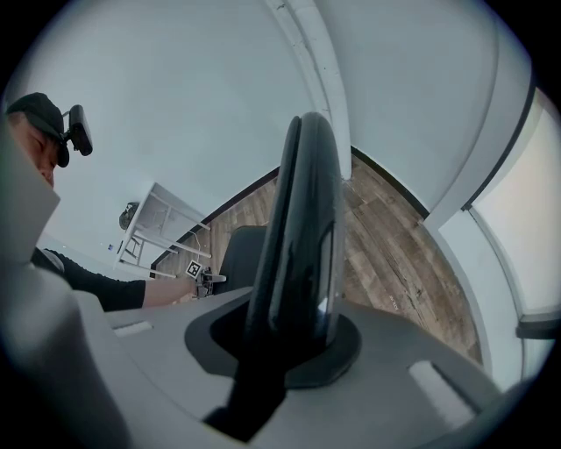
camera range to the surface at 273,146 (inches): 42.5
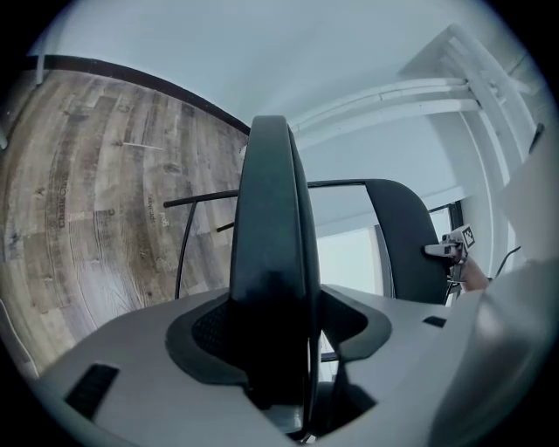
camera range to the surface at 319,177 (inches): 39.8
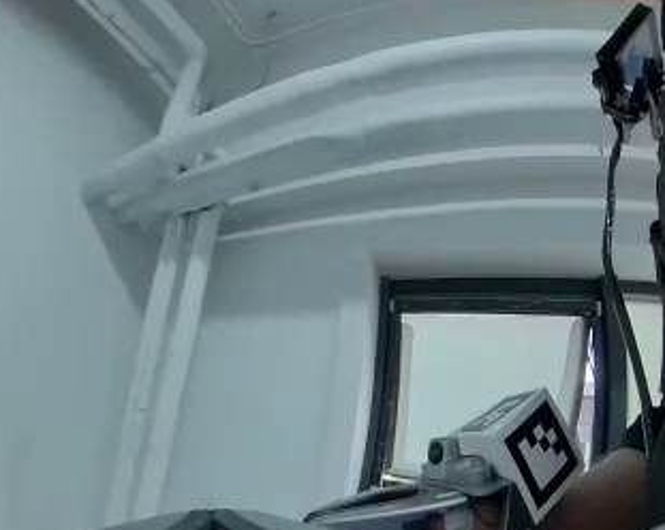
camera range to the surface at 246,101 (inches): 40.9
